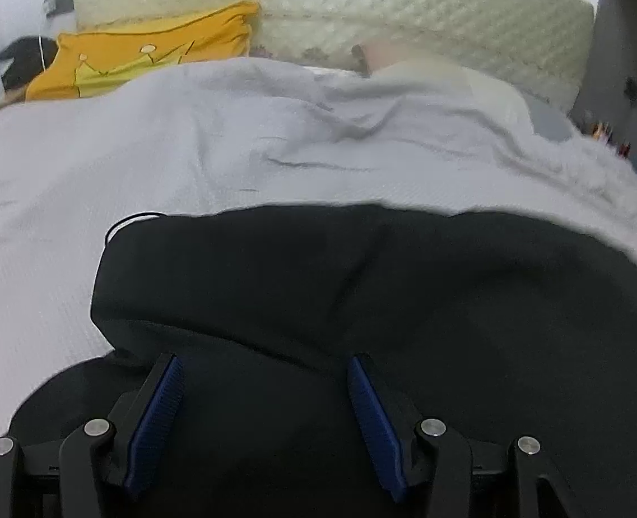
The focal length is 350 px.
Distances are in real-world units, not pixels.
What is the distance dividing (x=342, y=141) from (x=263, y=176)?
0.15 m

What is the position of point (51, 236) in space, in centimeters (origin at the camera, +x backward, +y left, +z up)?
(-29.4, 28.9, 2.7)

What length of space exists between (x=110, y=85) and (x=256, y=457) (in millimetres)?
800

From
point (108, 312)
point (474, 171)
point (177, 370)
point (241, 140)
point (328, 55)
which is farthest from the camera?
point (328, 55)

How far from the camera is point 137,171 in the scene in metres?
0.36

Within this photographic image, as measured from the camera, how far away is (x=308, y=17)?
0.81 meters

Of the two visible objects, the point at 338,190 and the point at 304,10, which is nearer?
the point at 338,190

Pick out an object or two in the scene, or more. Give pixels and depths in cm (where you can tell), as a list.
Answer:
- yellow pillow (154,50): 66.9 cm
- grey cover (104,162): 36.0 cm
- large black garment (384,286)

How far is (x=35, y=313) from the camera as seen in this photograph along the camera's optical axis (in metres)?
0.23

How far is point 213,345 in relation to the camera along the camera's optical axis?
0.13m

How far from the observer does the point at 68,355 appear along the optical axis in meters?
0.21

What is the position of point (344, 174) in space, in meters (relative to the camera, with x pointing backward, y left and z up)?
(-0.445, -0.036, 0.110)

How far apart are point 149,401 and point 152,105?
470 mm

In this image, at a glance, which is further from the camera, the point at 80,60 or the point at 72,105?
the point at 80,60

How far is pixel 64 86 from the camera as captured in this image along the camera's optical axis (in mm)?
579

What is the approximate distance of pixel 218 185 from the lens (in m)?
0.37

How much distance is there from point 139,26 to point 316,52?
1.713 ft

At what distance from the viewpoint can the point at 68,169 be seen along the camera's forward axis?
1.166ft
